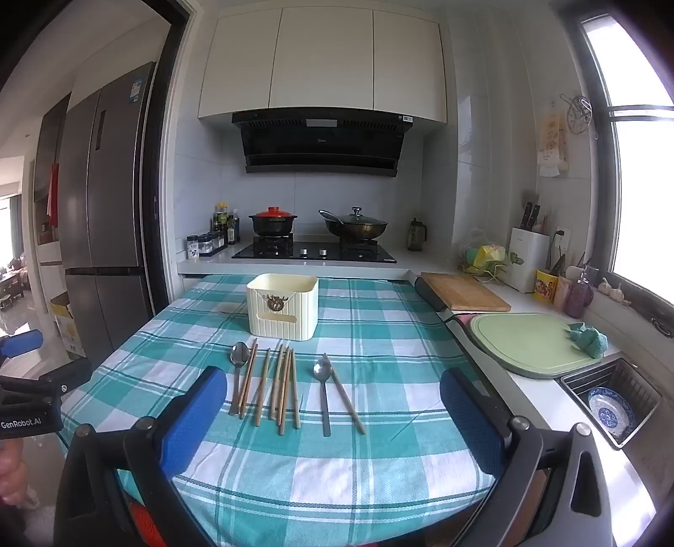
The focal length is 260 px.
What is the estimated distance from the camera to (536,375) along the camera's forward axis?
0.347m

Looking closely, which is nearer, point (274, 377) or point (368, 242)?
point (274, 377)

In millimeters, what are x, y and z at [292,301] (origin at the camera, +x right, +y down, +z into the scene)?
(-87, 25, 574)

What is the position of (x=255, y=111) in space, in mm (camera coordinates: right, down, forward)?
(-368, -864, 988)

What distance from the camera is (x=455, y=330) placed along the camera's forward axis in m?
0.607

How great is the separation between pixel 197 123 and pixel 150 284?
2.727ft

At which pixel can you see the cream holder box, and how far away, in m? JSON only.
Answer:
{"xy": [282, 307], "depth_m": 0.580}

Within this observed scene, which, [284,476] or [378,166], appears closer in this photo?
[284,476]

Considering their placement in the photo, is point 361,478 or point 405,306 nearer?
point 361,478

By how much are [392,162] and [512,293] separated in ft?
3.164

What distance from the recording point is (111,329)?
3.535ft

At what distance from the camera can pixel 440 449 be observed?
0.309 metres

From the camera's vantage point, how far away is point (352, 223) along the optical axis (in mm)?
1157

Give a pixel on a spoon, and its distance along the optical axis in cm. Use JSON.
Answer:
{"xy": [238, 358], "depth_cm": 50.3}

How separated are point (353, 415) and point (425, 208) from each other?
133.0cm

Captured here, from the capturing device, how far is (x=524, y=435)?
0.184ft

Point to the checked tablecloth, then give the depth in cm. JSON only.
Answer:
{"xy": [379, 484], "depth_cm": 26.2}

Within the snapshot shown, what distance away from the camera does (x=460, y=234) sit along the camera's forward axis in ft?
3.538

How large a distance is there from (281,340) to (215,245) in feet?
2.836

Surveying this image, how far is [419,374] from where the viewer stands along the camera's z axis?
19.35 inches
